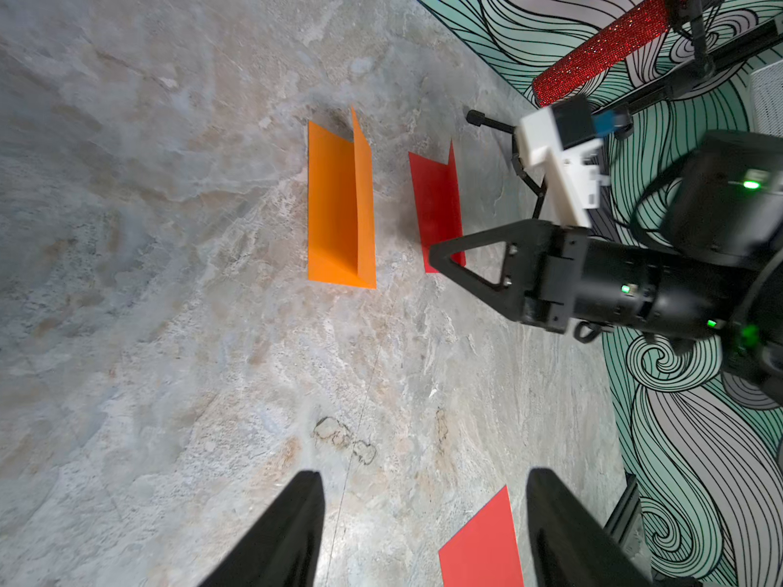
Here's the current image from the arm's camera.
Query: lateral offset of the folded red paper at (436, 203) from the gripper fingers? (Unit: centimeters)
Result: From here, 1.3 centimeters to the right.
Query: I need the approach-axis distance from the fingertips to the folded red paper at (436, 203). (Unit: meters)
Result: 0.303 meters or so.
